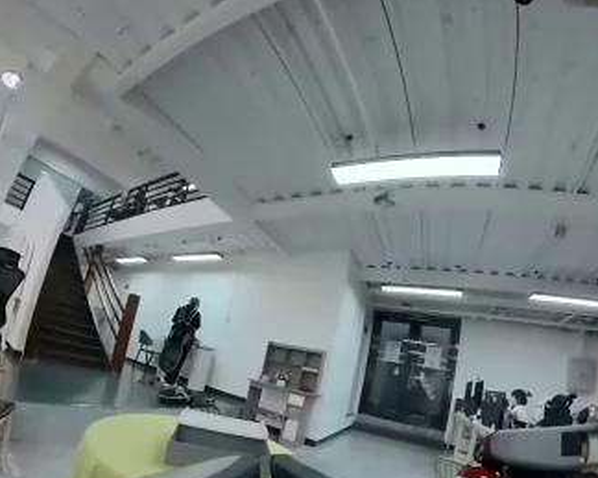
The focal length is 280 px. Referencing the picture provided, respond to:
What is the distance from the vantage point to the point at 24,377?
1.629m

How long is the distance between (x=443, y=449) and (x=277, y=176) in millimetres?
5516

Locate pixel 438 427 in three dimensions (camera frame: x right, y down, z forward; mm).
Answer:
(2895, 3484, 4415)

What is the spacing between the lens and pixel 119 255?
5503 mm

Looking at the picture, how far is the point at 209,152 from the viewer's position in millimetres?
2906

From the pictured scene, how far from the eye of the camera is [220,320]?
4.557m

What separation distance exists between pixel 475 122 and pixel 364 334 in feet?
15.111

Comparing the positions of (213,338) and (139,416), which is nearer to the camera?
(139,416)

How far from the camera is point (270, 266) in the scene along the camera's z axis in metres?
4.693

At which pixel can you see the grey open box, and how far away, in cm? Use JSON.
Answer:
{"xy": [215, 438], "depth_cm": 56.3}

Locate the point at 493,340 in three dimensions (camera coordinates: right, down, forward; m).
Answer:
(3.981, 1.786, 4.856)

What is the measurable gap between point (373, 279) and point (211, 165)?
3185 millimetres

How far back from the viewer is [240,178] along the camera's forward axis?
3.233 m

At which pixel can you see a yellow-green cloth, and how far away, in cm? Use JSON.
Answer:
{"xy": [115, 451], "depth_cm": 40.3}

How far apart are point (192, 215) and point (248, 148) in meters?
1.779

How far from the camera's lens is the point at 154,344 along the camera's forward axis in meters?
4.338

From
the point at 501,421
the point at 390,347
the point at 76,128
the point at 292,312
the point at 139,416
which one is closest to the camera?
the point at 139,416

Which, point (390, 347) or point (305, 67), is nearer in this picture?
point (305, 67)

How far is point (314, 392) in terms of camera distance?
3342mm
